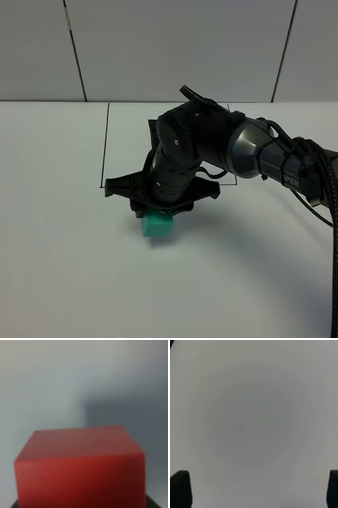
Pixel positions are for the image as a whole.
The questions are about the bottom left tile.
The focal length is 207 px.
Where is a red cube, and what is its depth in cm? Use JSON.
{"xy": [81, 481], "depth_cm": 7.2}
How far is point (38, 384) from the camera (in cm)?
17.9
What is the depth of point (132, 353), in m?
0.16
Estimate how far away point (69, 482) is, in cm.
7.2
